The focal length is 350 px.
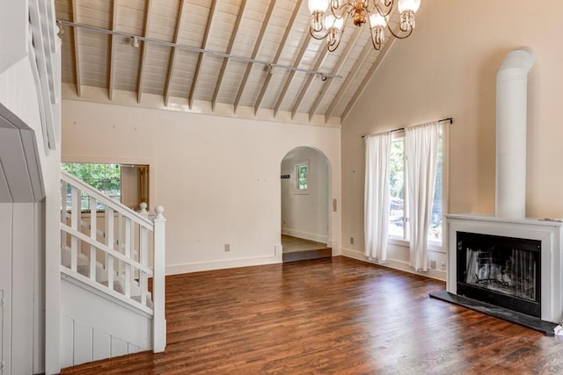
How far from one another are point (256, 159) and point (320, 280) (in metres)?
2.50

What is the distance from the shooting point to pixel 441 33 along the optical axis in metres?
5.25

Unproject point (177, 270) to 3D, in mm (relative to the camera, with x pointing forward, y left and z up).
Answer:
(5703, 1718, -1377)

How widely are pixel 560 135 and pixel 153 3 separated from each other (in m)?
5.08

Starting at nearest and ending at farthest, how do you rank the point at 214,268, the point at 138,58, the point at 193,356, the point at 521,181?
the point at 193,356, the point at 521,181, the point at 138,58, the point at 214,268

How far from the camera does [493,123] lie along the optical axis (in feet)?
15.0

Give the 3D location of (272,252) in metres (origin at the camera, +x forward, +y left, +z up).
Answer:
(6.59, 0.18, -1.24)

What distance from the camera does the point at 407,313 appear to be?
3.90 meters

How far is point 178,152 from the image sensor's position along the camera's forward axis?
5773 millimetres

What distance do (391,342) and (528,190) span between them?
267 cm

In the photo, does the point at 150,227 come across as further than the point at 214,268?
No

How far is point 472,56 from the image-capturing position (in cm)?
482

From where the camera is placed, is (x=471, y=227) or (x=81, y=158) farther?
(x=81, y=158)

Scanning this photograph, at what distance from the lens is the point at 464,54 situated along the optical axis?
4.93 meters

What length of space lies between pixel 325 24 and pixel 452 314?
3.36m

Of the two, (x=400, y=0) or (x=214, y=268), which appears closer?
(x=400, y=0)

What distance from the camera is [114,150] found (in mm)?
5332

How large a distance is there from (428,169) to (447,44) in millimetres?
1876

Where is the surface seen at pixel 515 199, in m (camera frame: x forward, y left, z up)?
(3.95, -2.67, -0.14)

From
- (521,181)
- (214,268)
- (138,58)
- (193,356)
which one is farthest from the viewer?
(214,268)

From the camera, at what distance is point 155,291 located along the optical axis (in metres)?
2.97

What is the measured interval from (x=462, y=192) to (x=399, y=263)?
1.69 meters

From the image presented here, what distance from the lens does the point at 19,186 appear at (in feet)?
7.60
